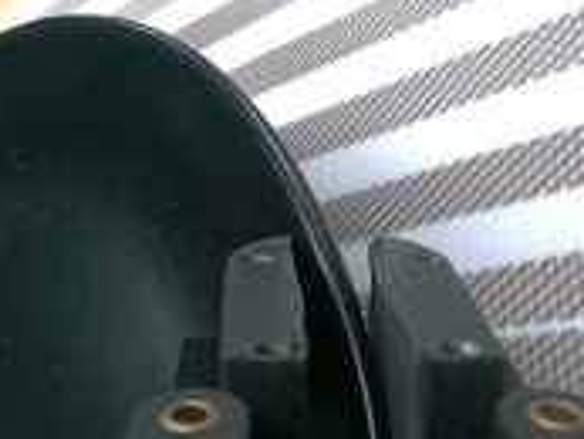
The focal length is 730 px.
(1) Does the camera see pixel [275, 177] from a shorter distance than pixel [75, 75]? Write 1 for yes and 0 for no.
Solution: 1
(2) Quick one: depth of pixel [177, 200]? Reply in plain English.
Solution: Pixel [177, 200] lies at roughly 0.155 meters from the camera.
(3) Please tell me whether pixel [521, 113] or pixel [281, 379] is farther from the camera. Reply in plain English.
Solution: Of pixel [521, 113] and pixel [281, 379], the more remote from the camera is pixel [521, 113].
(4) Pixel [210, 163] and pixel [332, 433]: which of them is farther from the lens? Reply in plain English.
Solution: Measured from the camera, the farther of pixel [210, 163] and pixel [332, 433] is pixel [210, 163].
